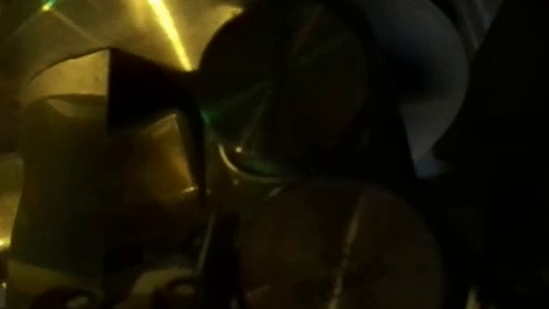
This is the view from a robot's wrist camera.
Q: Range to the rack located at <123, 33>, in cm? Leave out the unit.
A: 21.2
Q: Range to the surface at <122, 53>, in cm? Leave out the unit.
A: 21.7
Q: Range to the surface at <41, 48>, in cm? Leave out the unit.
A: 21.5
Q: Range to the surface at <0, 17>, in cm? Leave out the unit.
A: 21.8
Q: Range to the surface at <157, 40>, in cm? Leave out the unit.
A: 21.5
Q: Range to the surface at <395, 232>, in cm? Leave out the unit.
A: 14.2
